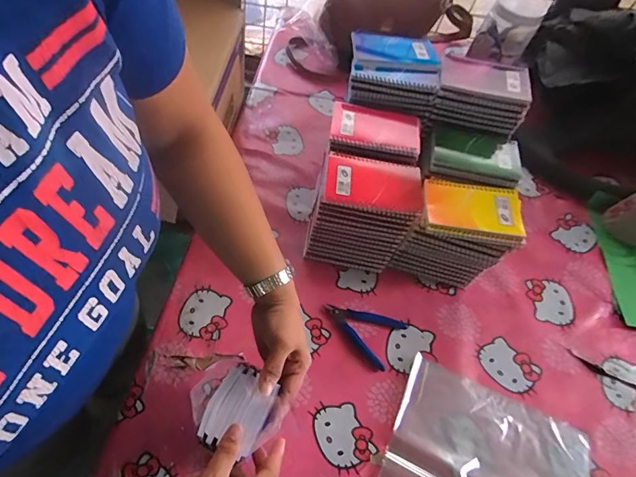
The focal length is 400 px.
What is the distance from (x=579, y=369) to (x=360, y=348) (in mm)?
326

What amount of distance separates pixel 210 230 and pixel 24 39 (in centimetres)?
27.1

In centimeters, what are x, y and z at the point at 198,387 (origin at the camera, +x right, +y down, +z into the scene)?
(-16.9, 21.0, 52.0)

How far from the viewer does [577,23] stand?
3.038 feet

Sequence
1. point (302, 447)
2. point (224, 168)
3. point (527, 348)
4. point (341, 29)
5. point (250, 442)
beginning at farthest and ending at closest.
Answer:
point (341, 29)
point (527, 348)
point (302, 447)
point (224, 168)
point (250, 442)

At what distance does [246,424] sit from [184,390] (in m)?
0.172

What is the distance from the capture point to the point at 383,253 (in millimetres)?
645

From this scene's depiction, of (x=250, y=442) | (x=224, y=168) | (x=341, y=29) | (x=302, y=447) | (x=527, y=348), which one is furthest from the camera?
(x=341, y=29)

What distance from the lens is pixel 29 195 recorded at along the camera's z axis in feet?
0.612

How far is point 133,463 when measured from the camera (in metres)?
0.453

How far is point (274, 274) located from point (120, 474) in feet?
1.054

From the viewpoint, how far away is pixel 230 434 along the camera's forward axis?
360 millimetres

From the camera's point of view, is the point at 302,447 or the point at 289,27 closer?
the point at 302,447

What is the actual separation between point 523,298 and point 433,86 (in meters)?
0.365

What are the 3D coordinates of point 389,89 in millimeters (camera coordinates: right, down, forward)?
(105, -228, 666)

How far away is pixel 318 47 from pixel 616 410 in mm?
877

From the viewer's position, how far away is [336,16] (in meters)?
0.918

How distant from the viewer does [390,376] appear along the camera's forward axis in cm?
58.1

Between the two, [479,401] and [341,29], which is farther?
[341,29]

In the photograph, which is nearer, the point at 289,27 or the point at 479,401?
the point at 479,401

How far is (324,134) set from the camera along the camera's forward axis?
83.8cm

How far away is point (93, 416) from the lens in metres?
0.678

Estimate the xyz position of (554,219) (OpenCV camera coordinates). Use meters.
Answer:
(0.420, -0.027, 0.791)
